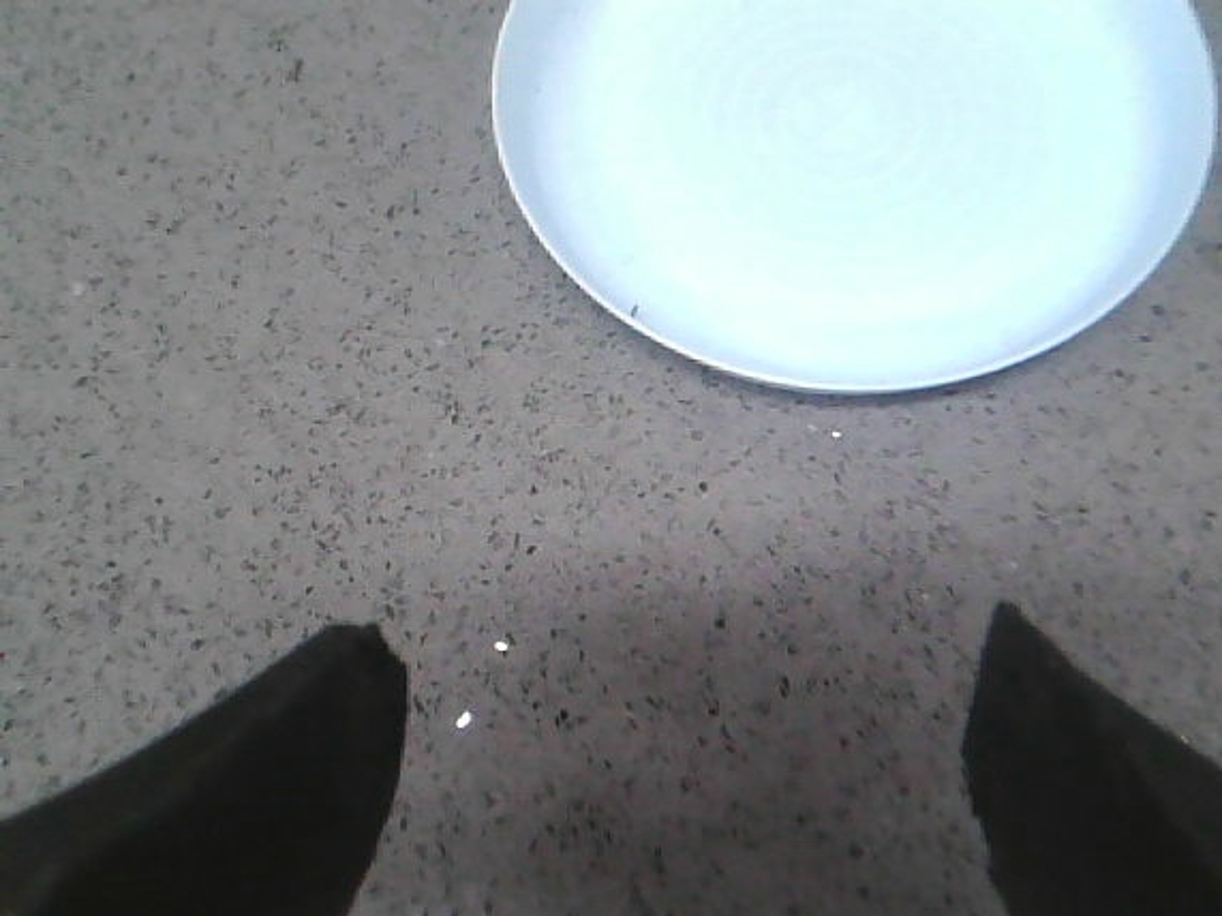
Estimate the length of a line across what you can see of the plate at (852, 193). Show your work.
True span ≈ 16.6 cm
Edges: (516, 196), (1197, 196)
Span in pixels = 1197 - 516 = 681 px
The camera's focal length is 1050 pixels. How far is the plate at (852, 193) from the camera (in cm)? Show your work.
Depth = focal length × true span / span in pixels = 1050 × 16.6 / 681 = 25.6 cm
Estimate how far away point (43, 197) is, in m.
0.295
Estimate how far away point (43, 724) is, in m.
0.239
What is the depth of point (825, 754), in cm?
22.8
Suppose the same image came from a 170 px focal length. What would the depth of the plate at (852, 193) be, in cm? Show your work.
Depth = focal length × true span / span in pixels = 170 × 16.6 / 681 = 4.1 cm
